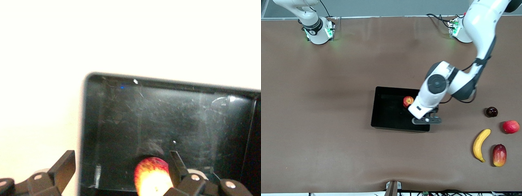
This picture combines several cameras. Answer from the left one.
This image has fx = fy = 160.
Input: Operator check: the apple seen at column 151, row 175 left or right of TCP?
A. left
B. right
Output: B
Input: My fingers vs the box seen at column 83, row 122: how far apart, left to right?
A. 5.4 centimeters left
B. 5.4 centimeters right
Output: A
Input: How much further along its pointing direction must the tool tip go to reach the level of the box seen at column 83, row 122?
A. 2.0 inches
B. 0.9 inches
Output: A
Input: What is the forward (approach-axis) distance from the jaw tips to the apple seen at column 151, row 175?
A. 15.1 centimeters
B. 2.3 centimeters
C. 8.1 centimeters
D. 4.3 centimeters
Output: C
